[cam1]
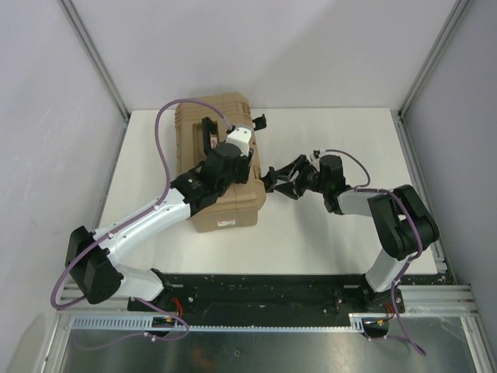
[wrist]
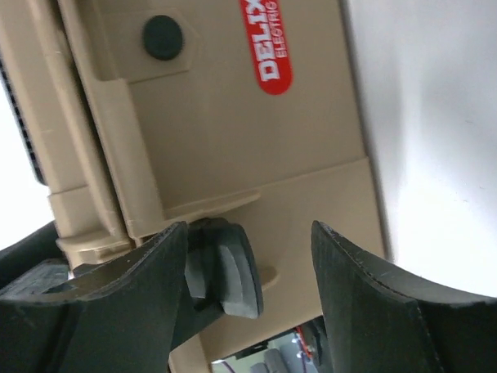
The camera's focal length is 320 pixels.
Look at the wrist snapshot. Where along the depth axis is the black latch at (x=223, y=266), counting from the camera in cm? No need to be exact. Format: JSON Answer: {"result_cm": 17}
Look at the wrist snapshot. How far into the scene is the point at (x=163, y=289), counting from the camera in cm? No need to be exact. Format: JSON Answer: {"result_cm": 10}
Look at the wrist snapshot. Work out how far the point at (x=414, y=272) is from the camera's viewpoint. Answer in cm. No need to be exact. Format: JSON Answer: {"result_cm": 21}
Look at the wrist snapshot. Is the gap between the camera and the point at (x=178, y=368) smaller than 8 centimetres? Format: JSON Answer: {"result": false}
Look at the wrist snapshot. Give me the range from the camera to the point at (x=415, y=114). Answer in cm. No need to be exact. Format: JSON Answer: {"result_cm": 18}
